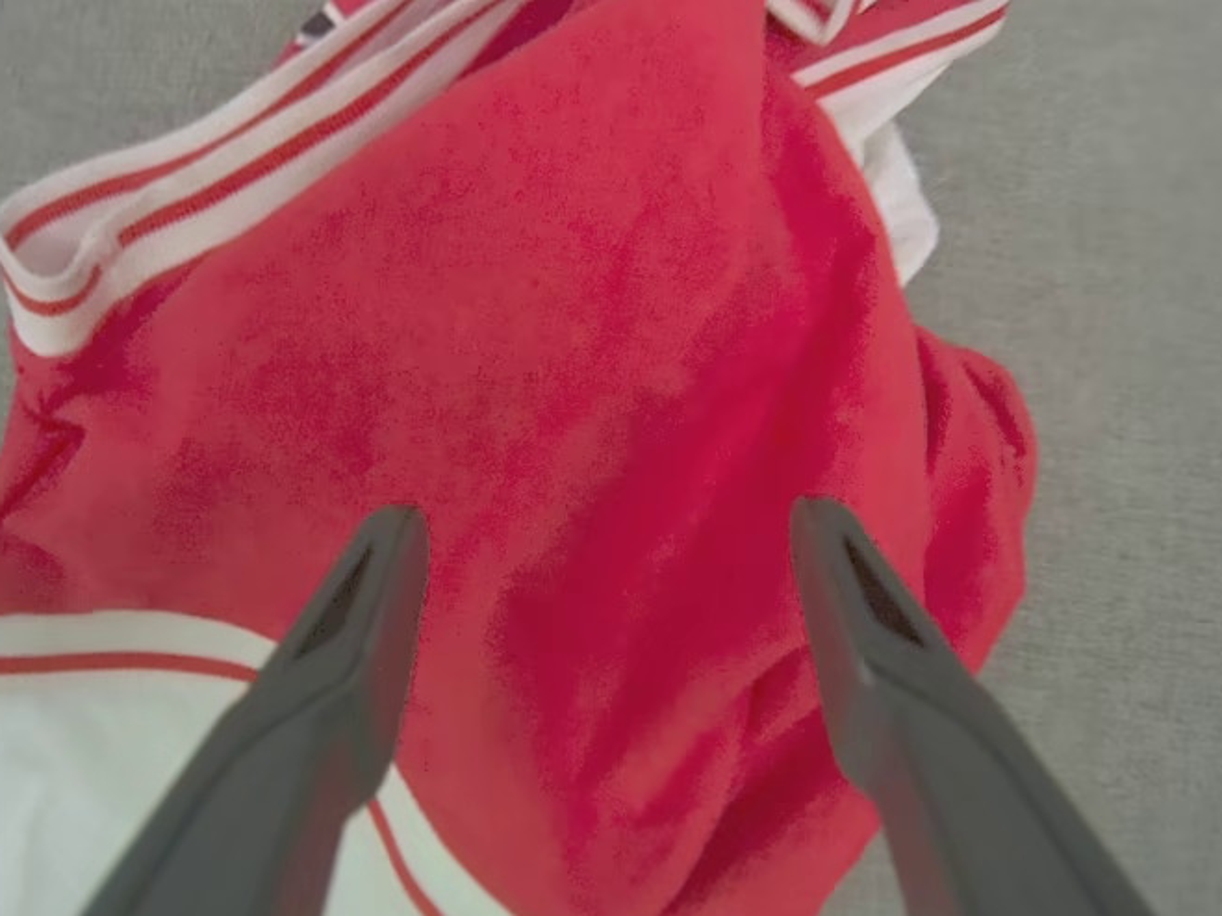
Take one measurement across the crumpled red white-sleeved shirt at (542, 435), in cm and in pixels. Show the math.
True span ≈ 21.7 cm
Opposite edges: (7, 434), (1036, 437)
Span in pixels = sqrt((1036 - 7)^2 + (437 - 434)^2) = 1029 px
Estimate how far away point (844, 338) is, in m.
0.157
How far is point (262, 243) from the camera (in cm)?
15.9
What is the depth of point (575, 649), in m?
0.150
